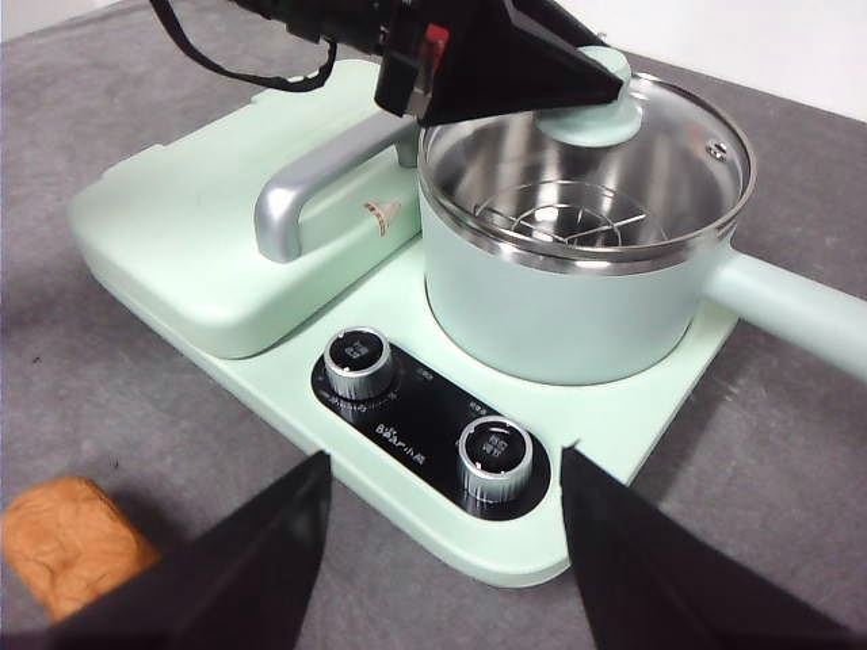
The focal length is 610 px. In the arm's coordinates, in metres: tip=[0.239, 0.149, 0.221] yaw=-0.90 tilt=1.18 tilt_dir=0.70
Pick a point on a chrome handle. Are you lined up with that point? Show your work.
Chrome handle: pixel (290, 188)
Where the gripper would land if it went straight down: below the image
Offset right in the image ≈ -0.082 m
Offset up in the image ≈ 0.201 m
Image right, in the arm's axes = (cos(yaw), sin(yaw)) = (cos(-0.90), sin(-0.90)) = (0.622, -0.783)
Image up, in the arm's axes = (-sin(yaw), cos(yaw)) = (0.783, 0.622)
Move = offset right · image right + offset up · image up = -0.082 · (0.622, -0.783) + 0.201 · (0.783, 0.622) = (0.106, 0.189) m
Goal = tip + move = (0.239, 0.149) + (0.106, 0.189) = (0.345, 0.338) m
Length of the move = √(0.106² + 0.189²) = 0.217 m
Lined up (within 0.02 m)? 0.217 ≥ 0.02, so no
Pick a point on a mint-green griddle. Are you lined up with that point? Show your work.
Mint-green griddle: pixel (164, 229)
Where the gripper would land if it went straight down: below the image
Offset right in the image ≈ -0.163 m
Offset up in the image ≈ 0.216 m
Image right, in the arm's axes = (cos(yaw), sin(yaw)) = (cos(-0.90), sin(-0.90)) = (0.622, -0.783)
Image up, in the arm's axes = (-sin(yaw), cos(yaw)) = (0.783, 0.622)
Move = offset right · image right + offset up · image up = -0.163 · (0.622, -0.783) + 0.216 · (0.783, 0.622) = (0.068, 0.262) m
Goal = tip + move = (0.239, 0.149) + (0.068, 0.262) = (0.307, 0.411) m
Length of the move = √(0.068² + 0.262²) = 0.271 m
Lined up (within 0.02 m)? 0.271 ≥ 0.02, so no
